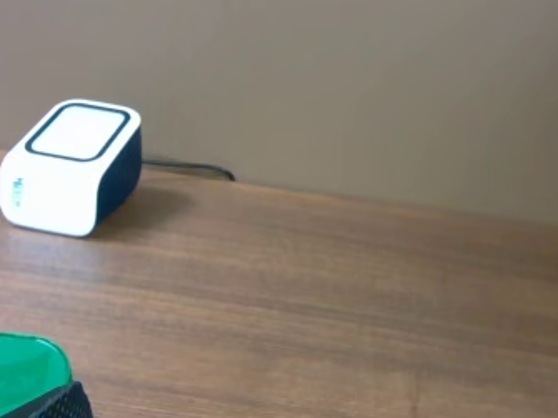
Can you tell how far the spot at pixel (269, 275) is from the camera?
a: 5.3 inches
b: 18.4 inches
c: 34.3 inches
d: 9.9 inches
b

In three-dimensional space, how far apart are the spot at pixel (480, 400) and the spot at pixel (543, 204)?
a: 24.4 inches
b: 45.0 inches
c: 13.3 inches
d: 82.8 inches
c

Is the spot at pixel (50, 30) in excess of 20 inches from the lens?
a: Yes
b: No
a

Report the depth value at the spot at pixel (480, 400).
a: 13.6 inches
b: 24.2 inches
c: 7.7 inches
d: 4.3 inches
a

distance from camera to the spot at pixel (147, 47)?
a: 81.6 inches
b: 23.5 inches
c: 35.6 inches
d: 53.9 inches
b

